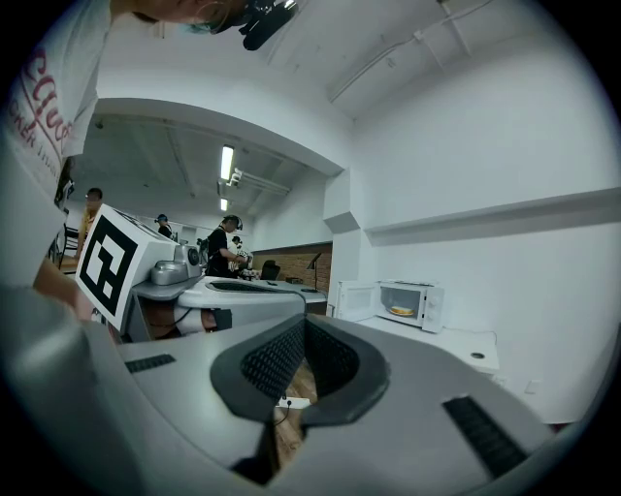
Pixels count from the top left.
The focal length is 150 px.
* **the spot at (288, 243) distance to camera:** 2.94 m
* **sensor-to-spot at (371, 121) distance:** 1.42 m
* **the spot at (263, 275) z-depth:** 3.20 m
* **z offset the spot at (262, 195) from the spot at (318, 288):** 2.37 m
